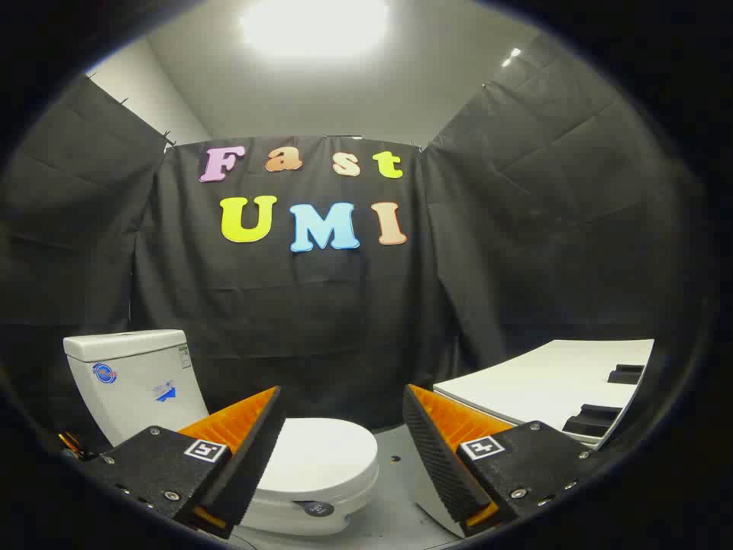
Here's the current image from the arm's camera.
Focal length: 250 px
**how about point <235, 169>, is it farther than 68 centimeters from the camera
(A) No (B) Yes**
B

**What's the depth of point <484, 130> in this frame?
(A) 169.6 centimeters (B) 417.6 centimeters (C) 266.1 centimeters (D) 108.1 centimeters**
D

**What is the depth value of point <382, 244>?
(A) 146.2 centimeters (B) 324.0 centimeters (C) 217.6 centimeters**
A

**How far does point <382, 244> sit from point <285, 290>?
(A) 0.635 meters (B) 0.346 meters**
A

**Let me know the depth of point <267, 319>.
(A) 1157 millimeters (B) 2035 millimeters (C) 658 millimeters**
A

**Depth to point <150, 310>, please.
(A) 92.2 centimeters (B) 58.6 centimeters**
A

